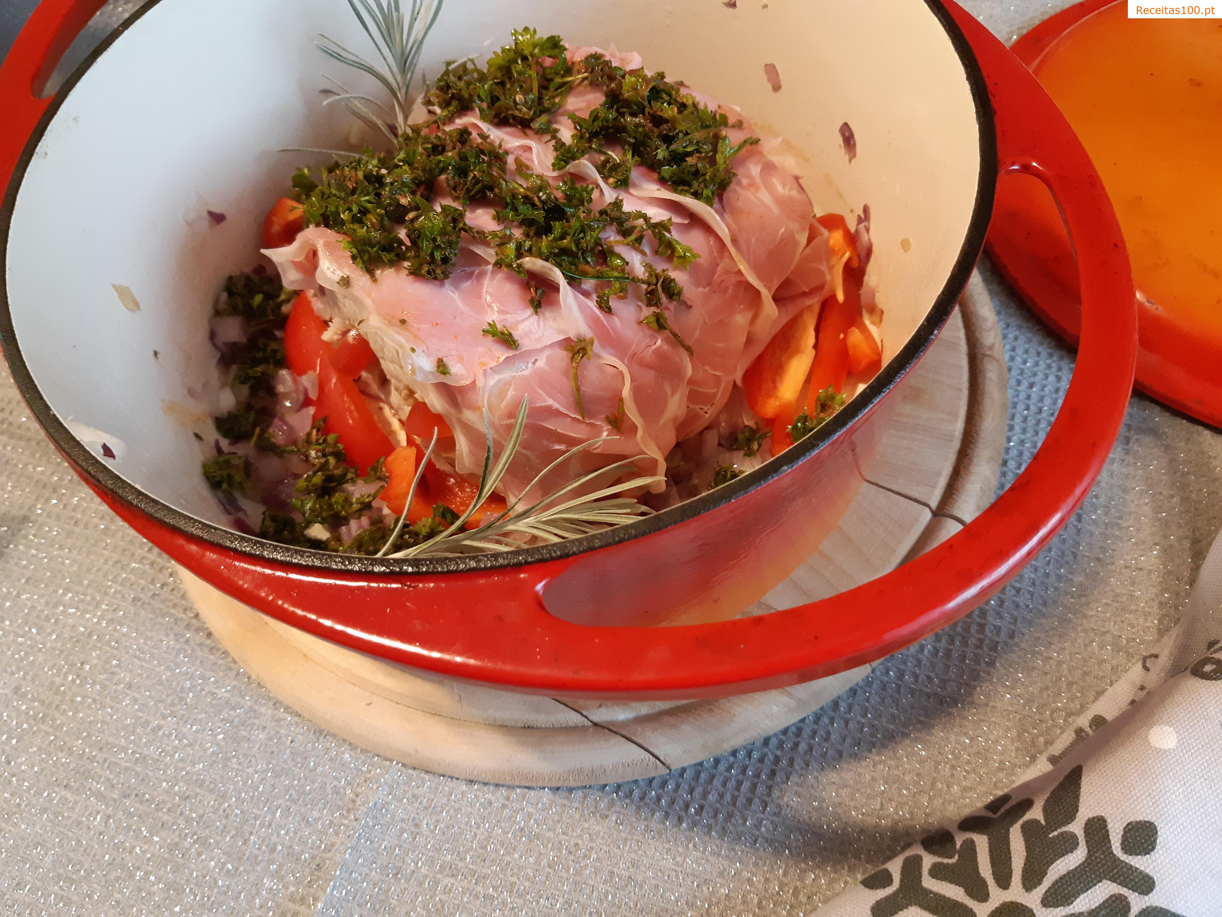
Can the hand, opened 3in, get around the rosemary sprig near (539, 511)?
Yep.

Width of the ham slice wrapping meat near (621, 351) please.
6.0in.

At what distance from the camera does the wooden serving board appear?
11.0in.

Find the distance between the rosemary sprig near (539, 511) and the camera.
10.3in.

